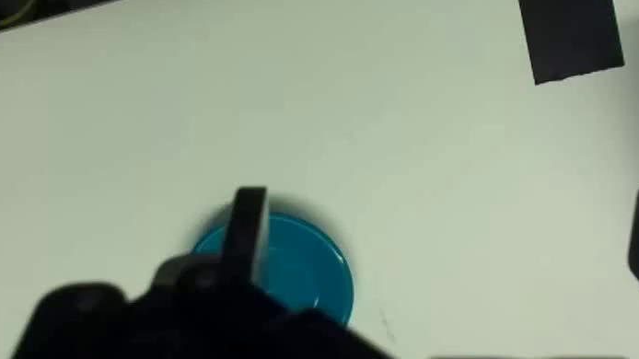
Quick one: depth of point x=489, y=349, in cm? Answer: I'd say 41.7 cm.
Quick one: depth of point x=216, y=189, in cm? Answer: Close to 39.9 cm.
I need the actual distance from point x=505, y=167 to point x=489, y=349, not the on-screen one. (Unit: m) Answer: 0.112 m or so.
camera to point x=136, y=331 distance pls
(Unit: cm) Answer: I'd estimate 11.2 cm.
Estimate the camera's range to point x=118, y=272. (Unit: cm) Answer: Depth: 41.2 cm.
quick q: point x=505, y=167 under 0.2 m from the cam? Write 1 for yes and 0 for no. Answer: 0
